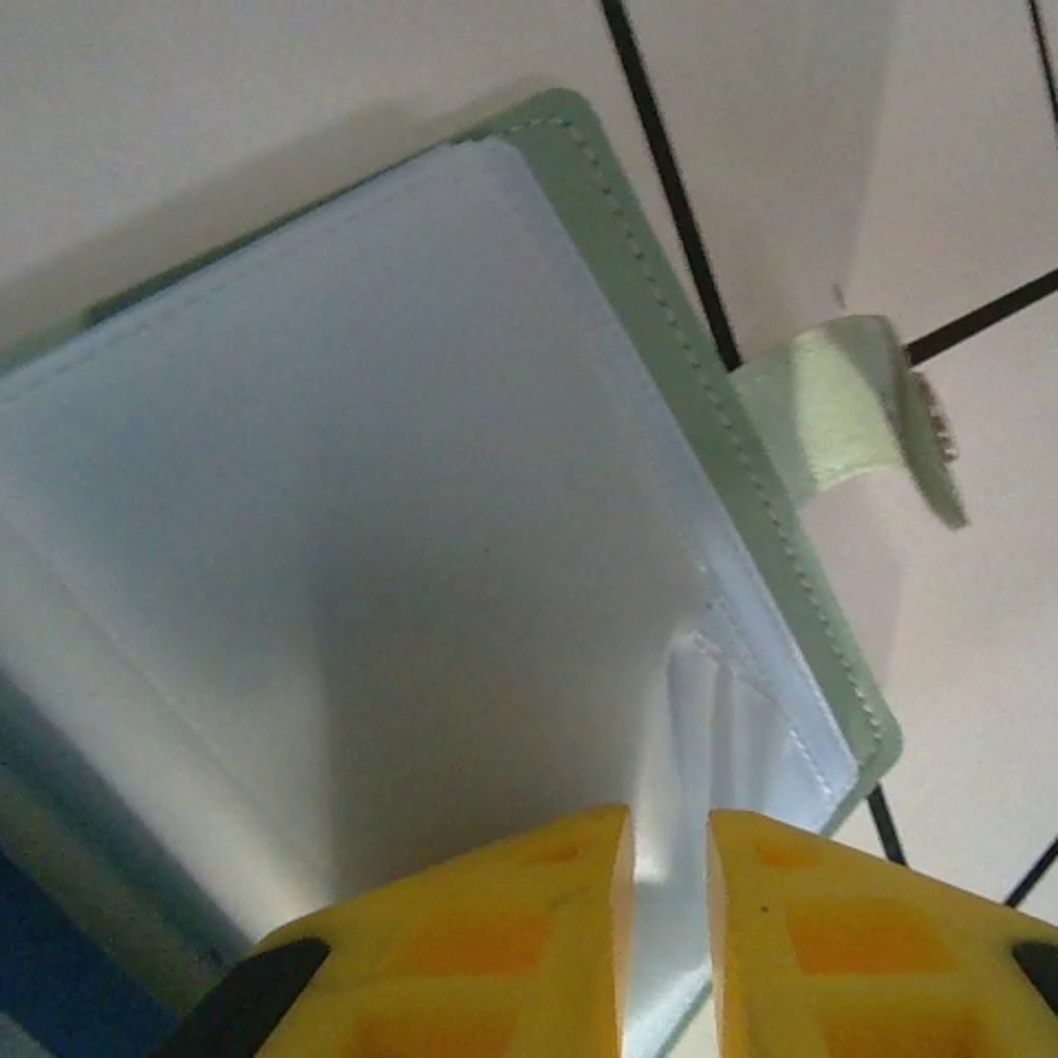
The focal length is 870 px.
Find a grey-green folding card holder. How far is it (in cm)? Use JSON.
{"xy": [380, 538], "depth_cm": 8.5}
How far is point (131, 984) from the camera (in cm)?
7.4
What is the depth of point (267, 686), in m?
0.078
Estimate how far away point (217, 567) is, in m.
0.075
